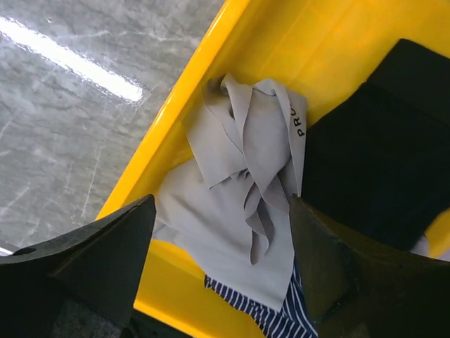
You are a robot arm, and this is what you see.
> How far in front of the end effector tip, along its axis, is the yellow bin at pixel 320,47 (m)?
0.133m
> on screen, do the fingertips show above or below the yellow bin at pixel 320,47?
below
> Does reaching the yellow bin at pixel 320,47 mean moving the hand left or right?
right
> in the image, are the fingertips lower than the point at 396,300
no
